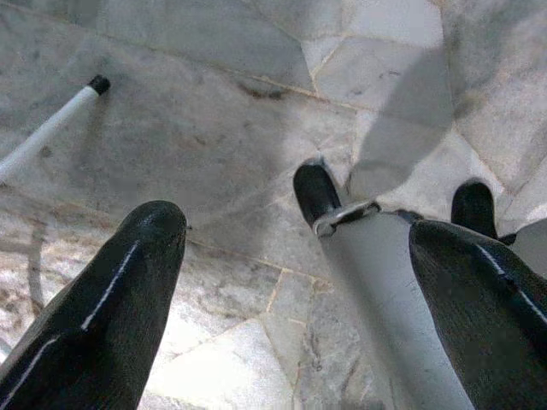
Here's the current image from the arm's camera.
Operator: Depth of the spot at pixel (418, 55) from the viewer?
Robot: The spot at pixel (418, 55) sits about 607 millimetres away.
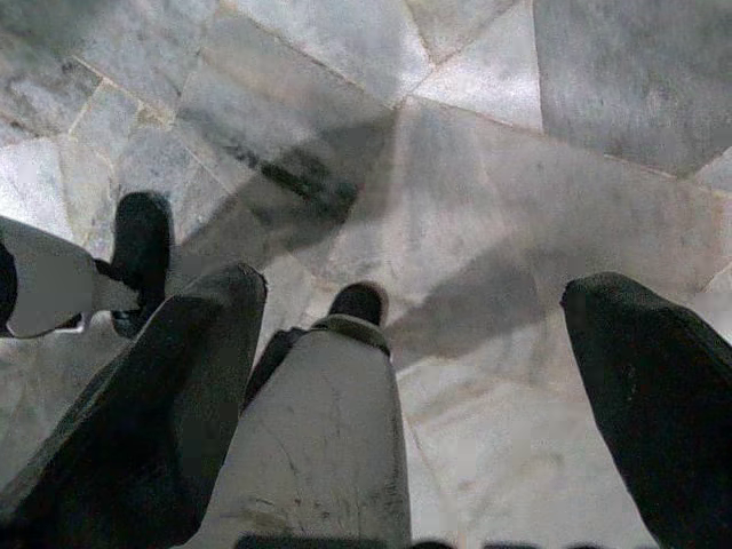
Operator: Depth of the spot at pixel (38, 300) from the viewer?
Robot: The spot at pixel (38, 300) sits about 357 millimetres away.
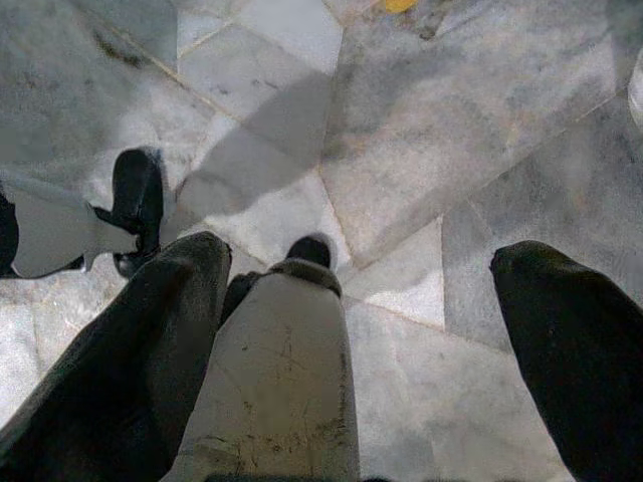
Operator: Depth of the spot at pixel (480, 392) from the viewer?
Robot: The spot at pixel (480, 392) sits about 620 millimetres away.
